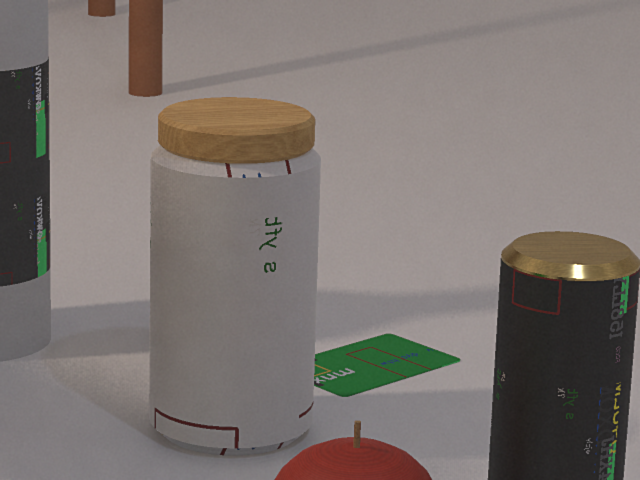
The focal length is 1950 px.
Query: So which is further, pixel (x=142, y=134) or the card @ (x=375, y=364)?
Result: Pixel (x=142, y=134).
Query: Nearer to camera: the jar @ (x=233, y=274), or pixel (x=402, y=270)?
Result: The jar @ (x=233, y=274).
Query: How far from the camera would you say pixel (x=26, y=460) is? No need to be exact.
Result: 87 centimeters.
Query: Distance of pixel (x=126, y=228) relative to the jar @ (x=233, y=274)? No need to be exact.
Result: 39 centimeters.
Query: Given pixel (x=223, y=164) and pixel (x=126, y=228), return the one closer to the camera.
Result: Pixel (x=223, y=164).
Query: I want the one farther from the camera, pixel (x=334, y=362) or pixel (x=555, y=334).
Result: Pixel (x=334, y=362).
